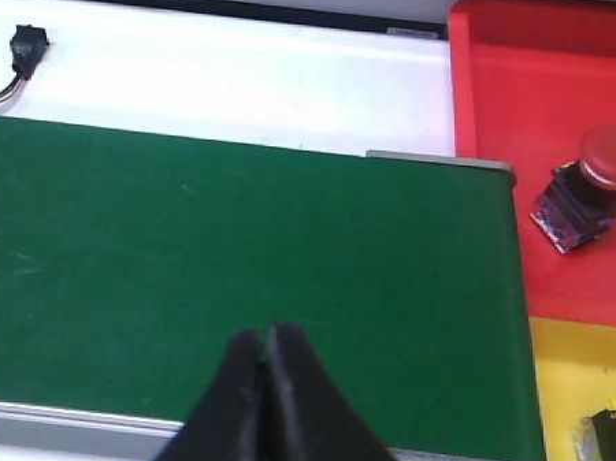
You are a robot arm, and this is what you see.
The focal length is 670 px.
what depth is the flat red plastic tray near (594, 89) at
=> The camera is 48.0 centimetres from the flat red plastic tray near (594, 89).
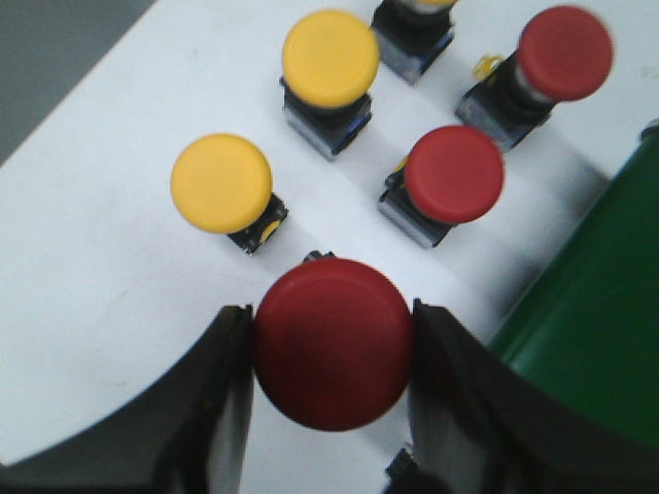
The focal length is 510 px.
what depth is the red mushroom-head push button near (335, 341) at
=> The camera is 11.4 centimetres from the red mushroom-head push button near (335, 341).
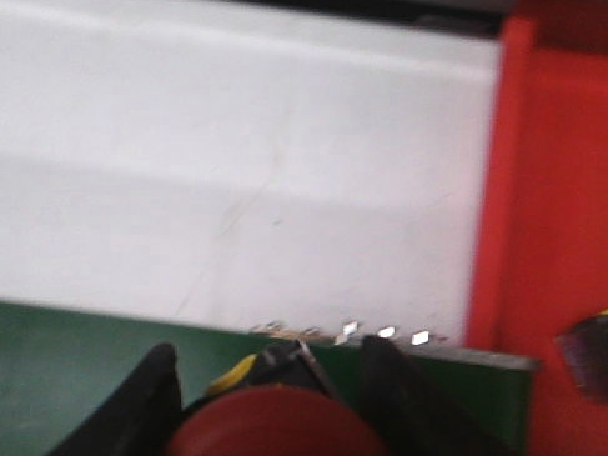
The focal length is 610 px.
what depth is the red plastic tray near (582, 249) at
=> The camera is 30.9 centimetres from the red plastic tray near (582, 249).
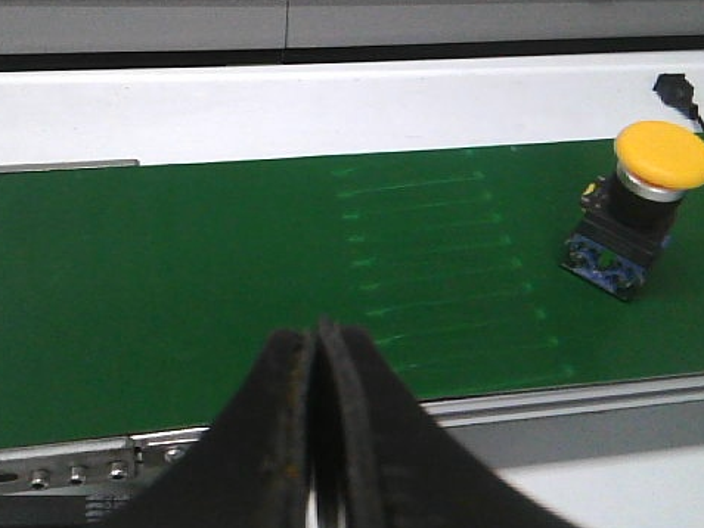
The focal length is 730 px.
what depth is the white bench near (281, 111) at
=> The camera is 51.6 centimetres from the white bench near (281, 111).
